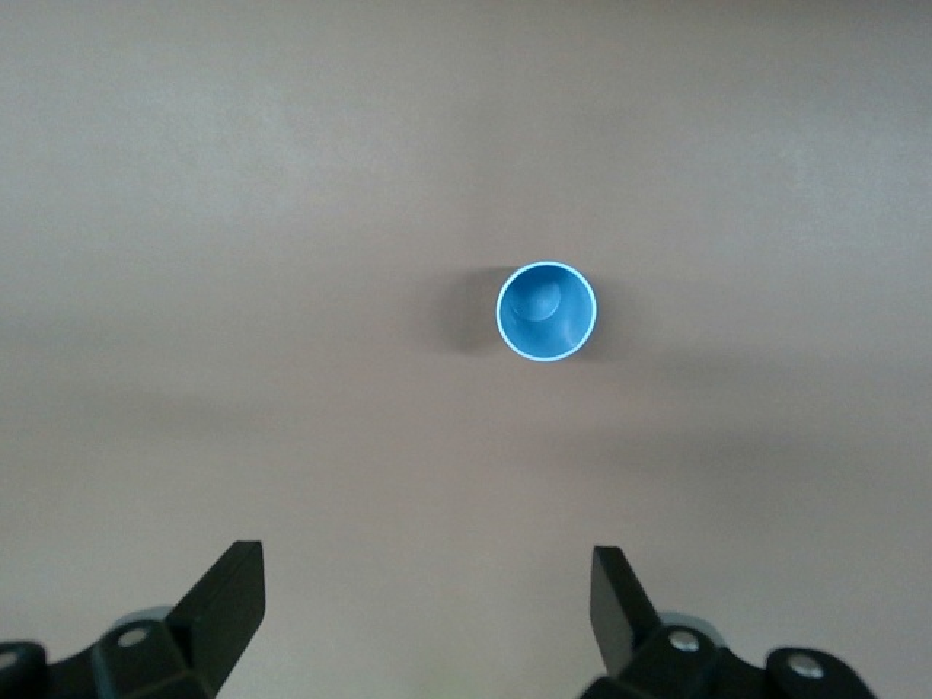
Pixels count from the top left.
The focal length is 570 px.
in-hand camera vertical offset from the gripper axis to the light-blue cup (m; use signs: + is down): -0.056
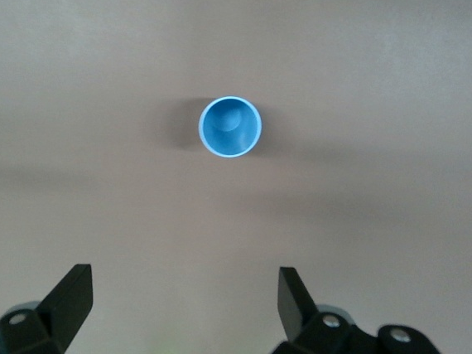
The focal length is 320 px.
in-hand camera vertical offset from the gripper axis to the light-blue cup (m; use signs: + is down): -0.066
